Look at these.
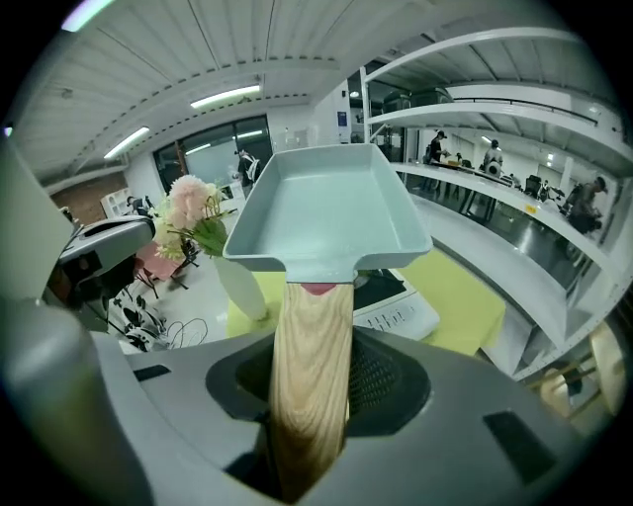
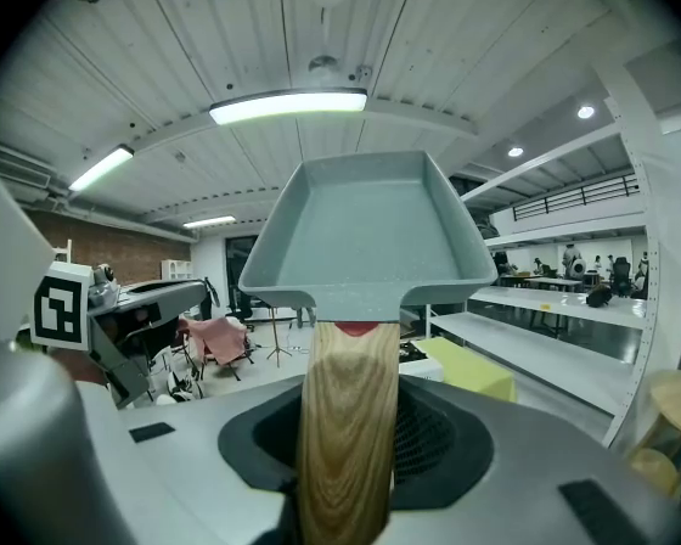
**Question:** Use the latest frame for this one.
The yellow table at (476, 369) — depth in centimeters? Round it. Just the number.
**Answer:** 66

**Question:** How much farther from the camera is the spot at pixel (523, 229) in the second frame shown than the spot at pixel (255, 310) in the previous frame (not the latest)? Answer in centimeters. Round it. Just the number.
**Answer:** 473

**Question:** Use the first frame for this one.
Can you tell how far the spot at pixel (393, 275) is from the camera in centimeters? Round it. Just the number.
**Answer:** 32

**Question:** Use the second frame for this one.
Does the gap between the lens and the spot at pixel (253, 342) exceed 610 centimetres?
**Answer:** No

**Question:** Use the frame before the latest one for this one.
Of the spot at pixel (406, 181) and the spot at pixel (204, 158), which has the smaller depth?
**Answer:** spot at pixel (406, 181)

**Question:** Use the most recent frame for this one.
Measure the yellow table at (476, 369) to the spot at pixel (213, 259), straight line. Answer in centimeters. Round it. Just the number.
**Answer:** 616

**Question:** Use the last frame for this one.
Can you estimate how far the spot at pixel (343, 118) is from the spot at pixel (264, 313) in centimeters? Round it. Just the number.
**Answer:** 487

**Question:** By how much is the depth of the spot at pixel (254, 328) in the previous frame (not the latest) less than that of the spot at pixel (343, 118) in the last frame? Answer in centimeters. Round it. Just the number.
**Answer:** 129

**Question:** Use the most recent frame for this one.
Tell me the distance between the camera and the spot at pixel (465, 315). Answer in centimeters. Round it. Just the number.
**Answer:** 189

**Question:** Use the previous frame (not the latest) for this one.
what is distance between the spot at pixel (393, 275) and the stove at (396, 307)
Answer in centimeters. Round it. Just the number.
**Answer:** 9

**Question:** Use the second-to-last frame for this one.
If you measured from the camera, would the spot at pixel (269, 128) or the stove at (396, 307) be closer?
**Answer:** stove at (396, 307)

